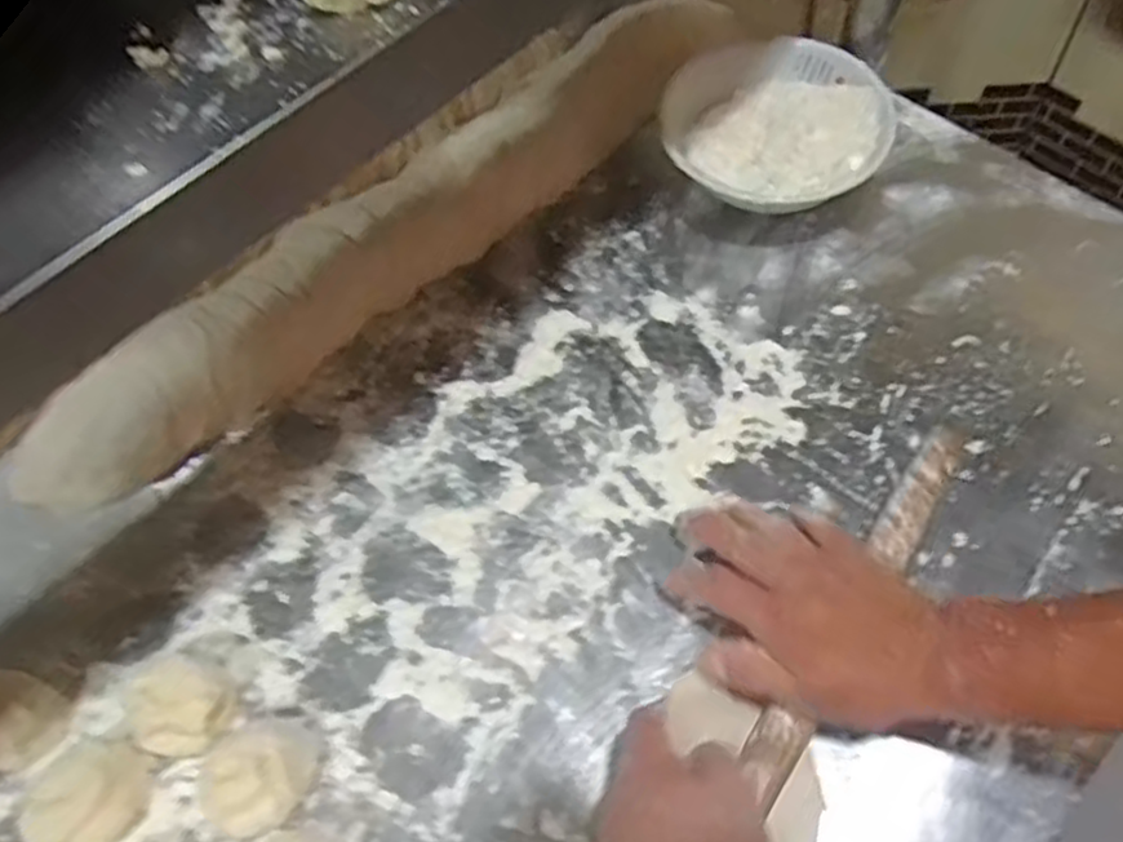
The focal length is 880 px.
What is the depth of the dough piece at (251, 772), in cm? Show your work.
Endpoints: (198, 780), (315, 779)
Physical size ≈ 6.1 cm
Size in pixels = √((315 − 198)² + (780 − 779)²) = 117 px
Depth = focal length × physical size / size in pixels = 880 × 6.1 / 117 = 45.9 cm
